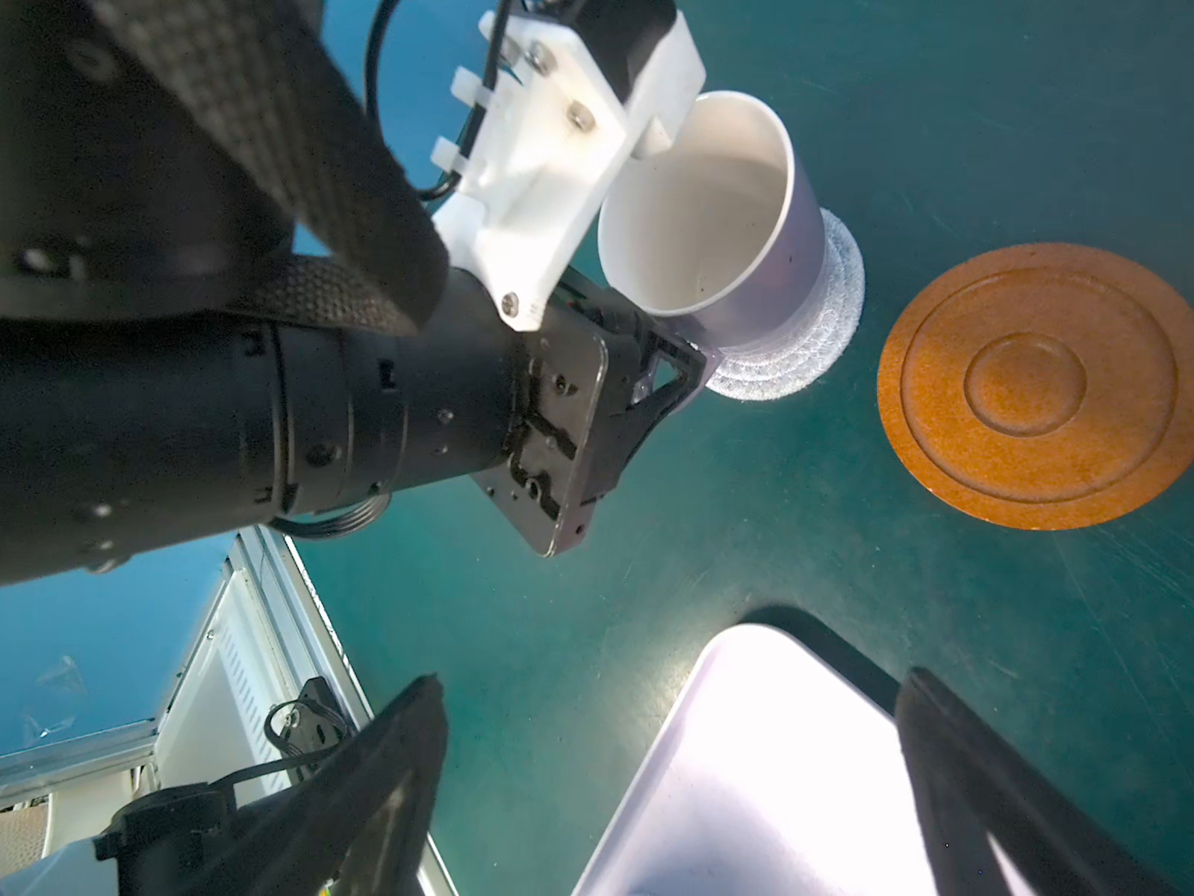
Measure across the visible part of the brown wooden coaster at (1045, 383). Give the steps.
Actual size ≈ 10.8 cm
Opposite edges: (1047, 244), (1047, 529)
Size in pixels = 529 − 244 = 285 px
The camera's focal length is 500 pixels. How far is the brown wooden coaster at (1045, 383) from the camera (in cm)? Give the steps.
Distance = focal length × actual size ÷ size in pixels = 500 × 10.8 ÷ 285 = 18.9 cm
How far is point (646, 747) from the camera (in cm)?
27.1
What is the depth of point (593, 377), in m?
0.123
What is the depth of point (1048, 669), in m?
0.194
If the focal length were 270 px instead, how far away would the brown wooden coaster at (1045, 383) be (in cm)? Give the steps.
Distance = focal length × actual size ÷ size in pixels = 270 × 10.8 ÷ 285 = 10.2 cm
